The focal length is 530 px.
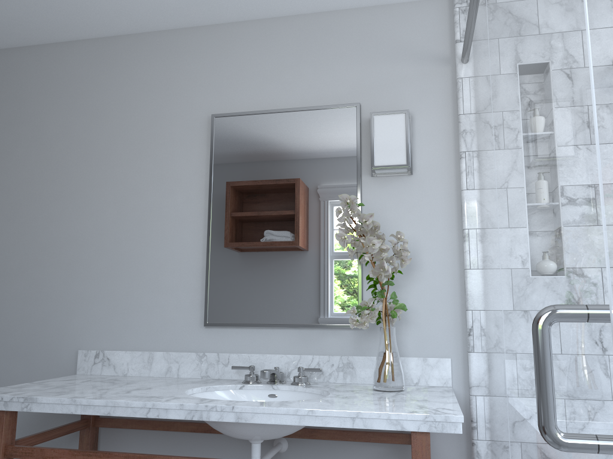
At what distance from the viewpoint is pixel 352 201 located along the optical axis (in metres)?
1.89

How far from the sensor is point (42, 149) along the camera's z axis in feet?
8.79

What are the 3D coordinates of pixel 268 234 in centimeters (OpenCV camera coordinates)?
(-17, 2, 233)

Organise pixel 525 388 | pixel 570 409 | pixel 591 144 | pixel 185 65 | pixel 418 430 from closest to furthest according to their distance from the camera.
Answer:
pixel 418 430 → pixel 570 409 → pixel 525 388 → pixel 185 65 → pixel 591 144

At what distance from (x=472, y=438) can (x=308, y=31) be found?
6.18ft

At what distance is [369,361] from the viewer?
216 cm

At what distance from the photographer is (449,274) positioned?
2.16 metres

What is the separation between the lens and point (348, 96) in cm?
238

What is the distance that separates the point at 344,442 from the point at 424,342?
1.71 feet

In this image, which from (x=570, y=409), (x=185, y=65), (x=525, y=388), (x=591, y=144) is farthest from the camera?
(x=591, y=144)

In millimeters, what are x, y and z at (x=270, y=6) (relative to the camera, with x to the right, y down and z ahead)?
(-163, -1022, 2434)

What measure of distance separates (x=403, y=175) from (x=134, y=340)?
1.41 meters

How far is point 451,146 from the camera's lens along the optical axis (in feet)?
7.37

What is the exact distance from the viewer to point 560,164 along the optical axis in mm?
2728

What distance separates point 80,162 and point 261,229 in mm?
1014

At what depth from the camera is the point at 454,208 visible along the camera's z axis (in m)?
2.20

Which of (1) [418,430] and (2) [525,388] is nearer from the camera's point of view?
(1) [418,430]

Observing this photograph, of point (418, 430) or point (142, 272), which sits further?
point (142, 272)

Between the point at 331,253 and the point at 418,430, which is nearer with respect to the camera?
the point at 418,430

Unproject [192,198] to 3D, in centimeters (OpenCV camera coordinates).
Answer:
(-53, -15, 246)

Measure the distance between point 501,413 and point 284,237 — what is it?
1.25 m

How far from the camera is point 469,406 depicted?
2.07 m

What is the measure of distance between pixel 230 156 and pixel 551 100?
5.86 feet
